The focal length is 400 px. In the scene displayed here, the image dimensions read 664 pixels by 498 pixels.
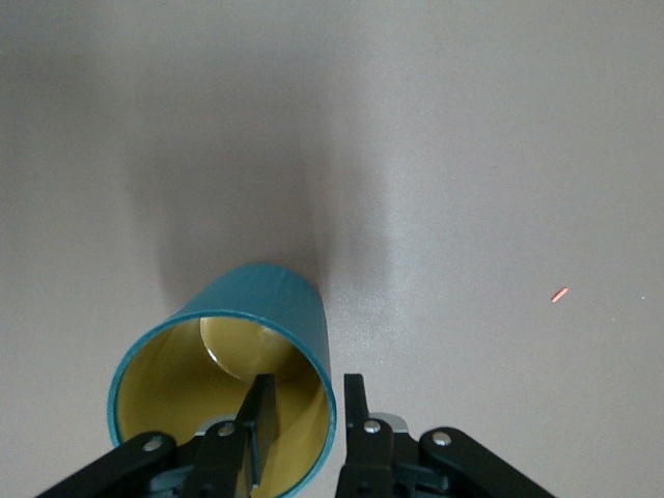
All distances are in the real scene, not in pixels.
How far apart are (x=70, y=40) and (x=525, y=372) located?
31.4cm

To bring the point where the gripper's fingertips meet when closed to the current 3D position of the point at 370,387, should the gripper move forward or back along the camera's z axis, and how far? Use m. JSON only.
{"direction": "forward", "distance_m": 0.076}

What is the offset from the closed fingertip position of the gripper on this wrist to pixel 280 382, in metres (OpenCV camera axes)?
(-0.019, 0.014, 0.061)

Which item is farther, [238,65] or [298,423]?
[238,65]

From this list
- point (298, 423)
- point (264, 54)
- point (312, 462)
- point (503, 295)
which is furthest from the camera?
point (503, 295)

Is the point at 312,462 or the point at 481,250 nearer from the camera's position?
the point at 312,462

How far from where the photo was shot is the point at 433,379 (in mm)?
240

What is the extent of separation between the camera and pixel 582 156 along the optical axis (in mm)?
223

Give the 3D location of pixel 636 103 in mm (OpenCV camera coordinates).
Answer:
(167, -82, 220)

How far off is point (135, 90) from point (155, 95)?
1.1 cm

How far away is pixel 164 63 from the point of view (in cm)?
21.0

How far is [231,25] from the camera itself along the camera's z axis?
0.684 ft

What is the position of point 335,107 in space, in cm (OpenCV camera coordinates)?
(0.1, -7.7, 21.6)

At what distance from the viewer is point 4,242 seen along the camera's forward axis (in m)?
0.221

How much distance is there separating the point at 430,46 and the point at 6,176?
23.9 centimetres

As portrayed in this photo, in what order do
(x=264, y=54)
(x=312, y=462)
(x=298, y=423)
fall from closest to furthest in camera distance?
(x=312, y=462) < (x=298, y=423) < (x=264, y=54)

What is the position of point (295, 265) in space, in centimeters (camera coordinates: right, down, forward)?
(-2.2, 0.8, 22.8)

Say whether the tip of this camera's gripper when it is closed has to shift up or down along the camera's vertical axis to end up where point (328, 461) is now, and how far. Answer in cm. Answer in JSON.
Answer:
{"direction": "down", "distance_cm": 7.1}

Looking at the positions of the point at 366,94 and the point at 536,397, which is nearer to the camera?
the point at 366,94

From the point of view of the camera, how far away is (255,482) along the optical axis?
0.127 m

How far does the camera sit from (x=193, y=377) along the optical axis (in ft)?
0.643

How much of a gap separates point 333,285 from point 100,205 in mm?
137

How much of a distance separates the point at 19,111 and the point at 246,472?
221mm

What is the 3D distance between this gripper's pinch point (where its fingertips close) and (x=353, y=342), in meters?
0.075

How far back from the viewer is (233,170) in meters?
0.219

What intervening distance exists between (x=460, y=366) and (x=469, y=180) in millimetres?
110

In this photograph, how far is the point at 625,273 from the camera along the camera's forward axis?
234 millimetres
